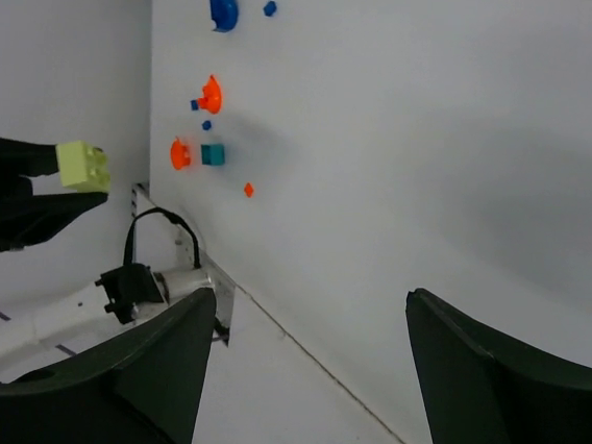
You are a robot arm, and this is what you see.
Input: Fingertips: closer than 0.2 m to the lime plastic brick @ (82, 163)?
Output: No
